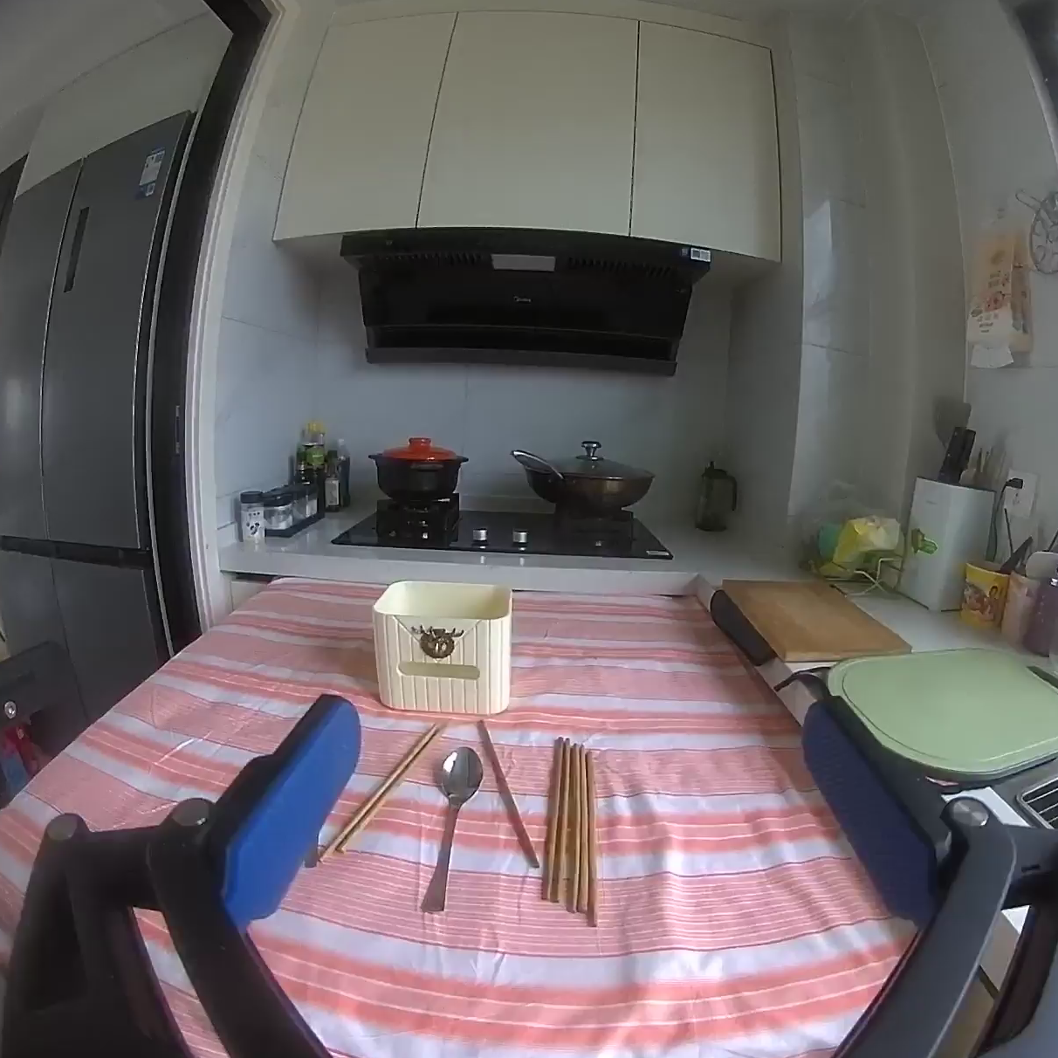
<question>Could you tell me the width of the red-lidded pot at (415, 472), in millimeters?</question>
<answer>225 millimeters.</answer>
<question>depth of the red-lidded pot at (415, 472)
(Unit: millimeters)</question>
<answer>1222 millimeters.</answer>
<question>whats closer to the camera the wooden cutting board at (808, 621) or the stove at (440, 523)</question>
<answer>The wooden cutting board.</answer>
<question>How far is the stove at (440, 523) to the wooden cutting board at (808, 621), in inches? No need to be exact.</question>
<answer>34 inches.</answer>
